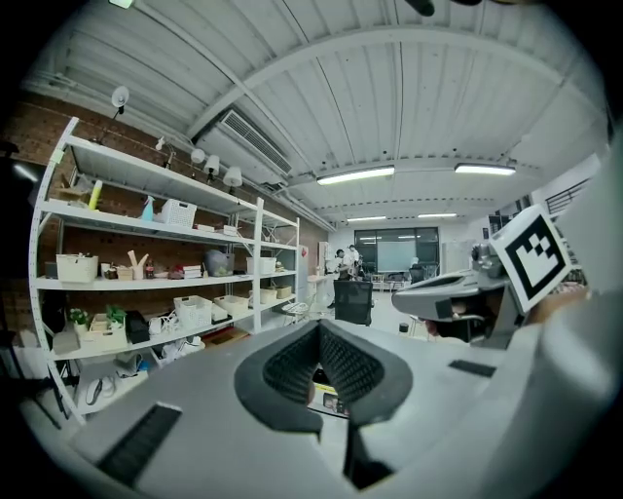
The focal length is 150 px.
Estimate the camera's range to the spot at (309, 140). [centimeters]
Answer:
186.3 cm
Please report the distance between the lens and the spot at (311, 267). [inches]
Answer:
184.6 in
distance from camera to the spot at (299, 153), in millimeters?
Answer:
1828 mm
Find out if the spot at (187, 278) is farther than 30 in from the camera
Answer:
yes
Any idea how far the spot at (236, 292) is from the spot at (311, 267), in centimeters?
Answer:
285.8 cm
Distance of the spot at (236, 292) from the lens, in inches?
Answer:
81.7 in
